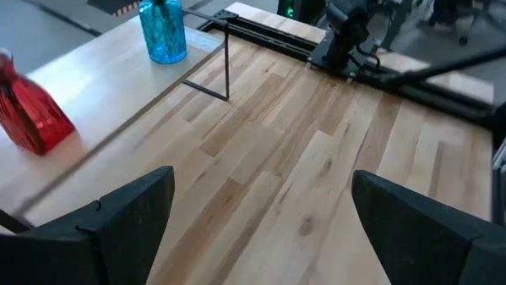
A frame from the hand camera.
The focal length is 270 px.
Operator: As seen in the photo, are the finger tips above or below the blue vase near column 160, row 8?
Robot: below
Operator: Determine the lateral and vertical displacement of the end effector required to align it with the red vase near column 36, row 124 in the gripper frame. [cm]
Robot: left: 24.1 centimetres, down: 3.7 centimetres
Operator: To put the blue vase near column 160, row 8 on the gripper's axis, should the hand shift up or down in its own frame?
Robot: up
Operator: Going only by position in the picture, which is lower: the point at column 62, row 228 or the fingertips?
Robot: the point at column 62, row 228
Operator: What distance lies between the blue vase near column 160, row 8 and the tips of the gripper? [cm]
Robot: 36.9 centimetres
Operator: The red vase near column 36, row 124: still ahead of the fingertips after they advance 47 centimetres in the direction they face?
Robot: no
